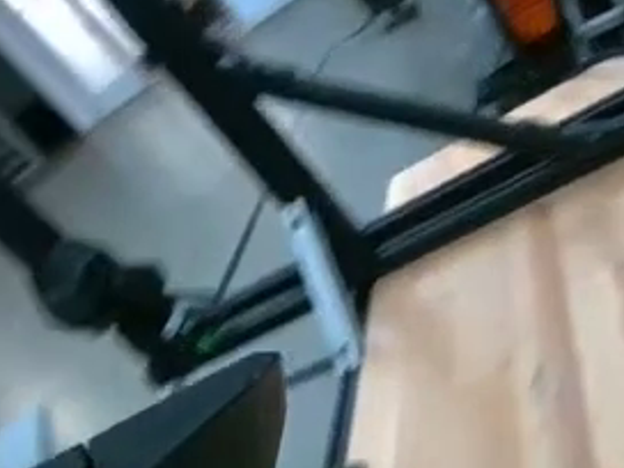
- the spot at (x=14, y=58) to the spot at (x=489, y=28) depth separation: 2611 mm
- distance from camera to the spot at (x=104, y=283): 750 mm
- the spot at (x=115, y=437) depth value: 80 mm
- distance between the spot at (x=115, y=437) and the spot at (x=104, y=283): 692 mm
- the spot at (x=432, y=221) depth value: 668 mm
- the spot at (x=402, y=393) depth value: 540 mm
- the spot at (x=542, y=58) depth from viewpoint: 2670 mm
